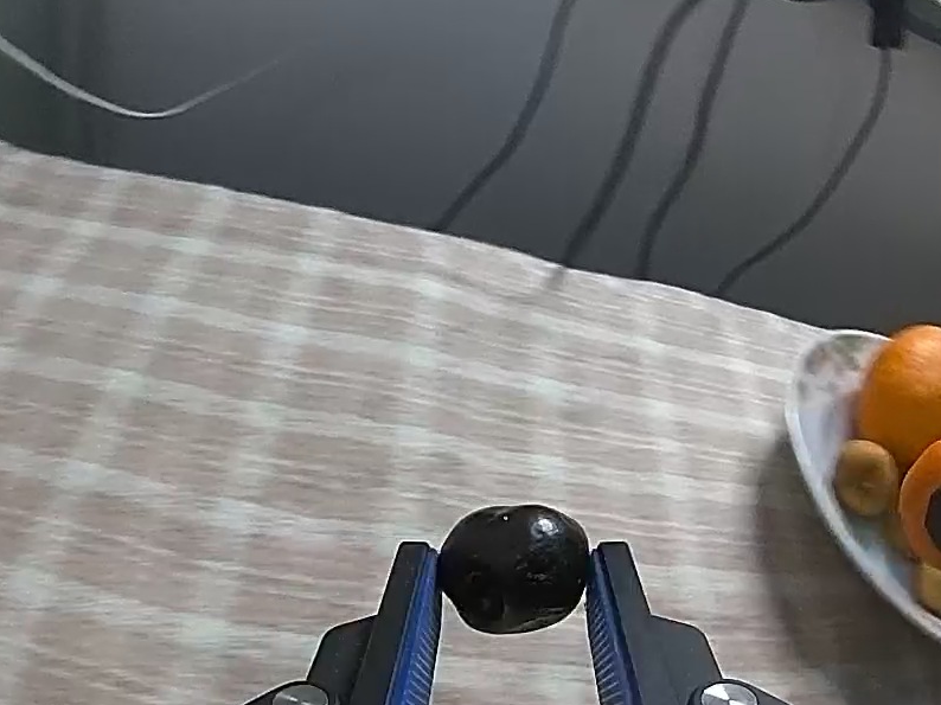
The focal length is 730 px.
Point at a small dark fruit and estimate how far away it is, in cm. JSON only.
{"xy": [512, 565], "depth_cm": 11.0}
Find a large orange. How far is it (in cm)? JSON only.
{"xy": [927, 389], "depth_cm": 25.9}
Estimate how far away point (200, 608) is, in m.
0.170
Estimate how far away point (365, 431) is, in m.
0.229
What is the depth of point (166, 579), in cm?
17.2
